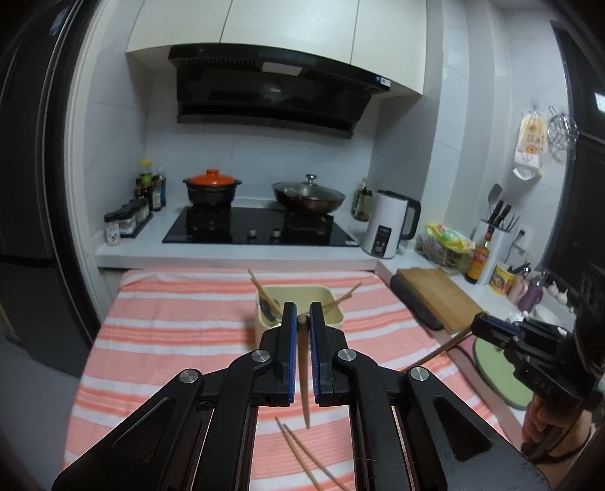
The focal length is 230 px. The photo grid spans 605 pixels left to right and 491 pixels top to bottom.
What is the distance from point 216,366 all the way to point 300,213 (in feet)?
2.26

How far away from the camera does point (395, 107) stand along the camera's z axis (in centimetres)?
99.3

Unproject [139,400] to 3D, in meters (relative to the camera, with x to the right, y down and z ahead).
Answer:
(-0.292, 0.275, 0.281)

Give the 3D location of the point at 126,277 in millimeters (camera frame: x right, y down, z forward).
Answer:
(-537, 84, 571)

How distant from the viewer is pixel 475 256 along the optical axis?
746mm

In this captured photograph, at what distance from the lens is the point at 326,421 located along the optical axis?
0.33m

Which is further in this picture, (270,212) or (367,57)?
(270,212)

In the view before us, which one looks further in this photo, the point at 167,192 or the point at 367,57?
the point at 167,192

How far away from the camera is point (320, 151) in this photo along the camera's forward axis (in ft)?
3.92

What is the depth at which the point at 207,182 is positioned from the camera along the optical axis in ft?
2.69

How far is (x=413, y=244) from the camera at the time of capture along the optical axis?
987 millimetres

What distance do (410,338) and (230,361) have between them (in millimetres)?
452

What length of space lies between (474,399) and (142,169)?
4.857 feet

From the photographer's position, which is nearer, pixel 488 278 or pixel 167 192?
pixel 488 278

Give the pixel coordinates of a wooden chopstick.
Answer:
(303, 374)

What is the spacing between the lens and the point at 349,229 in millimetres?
1101

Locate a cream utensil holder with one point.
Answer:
(302,306)

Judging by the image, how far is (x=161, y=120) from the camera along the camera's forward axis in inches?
35.36

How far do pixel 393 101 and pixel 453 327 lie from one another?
1134 millimetres
